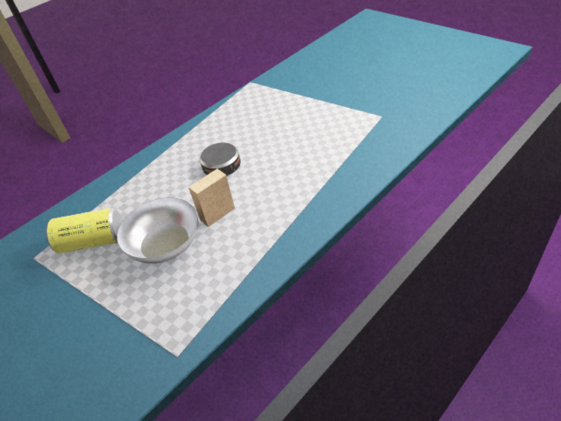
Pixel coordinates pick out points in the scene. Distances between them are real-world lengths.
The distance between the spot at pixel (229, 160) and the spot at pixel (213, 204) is 0.14 m.
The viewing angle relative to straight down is 45 deg.
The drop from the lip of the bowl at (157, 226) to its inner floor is 0.04 m.
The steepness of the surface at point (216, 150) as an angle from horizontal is 0 deg.
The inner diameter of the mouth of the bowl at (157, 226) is 0.15 m.
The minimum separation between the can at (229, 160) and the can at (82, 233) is 0.19 m.
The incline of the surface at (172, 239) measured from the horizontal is 0 deg.
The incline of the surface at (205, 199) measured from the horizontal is 90 deg.
